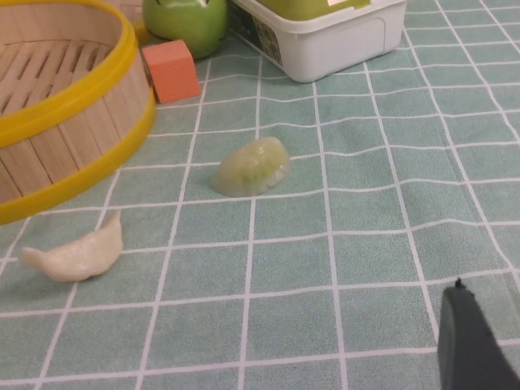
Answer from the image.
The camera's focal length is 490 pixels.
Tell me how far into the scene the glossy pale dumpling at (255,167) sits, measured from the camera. 318 millimeters.
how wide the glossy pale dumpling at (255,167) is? 32 millimeters.
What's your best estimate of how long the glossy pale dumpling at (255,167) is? 54 millimeters.
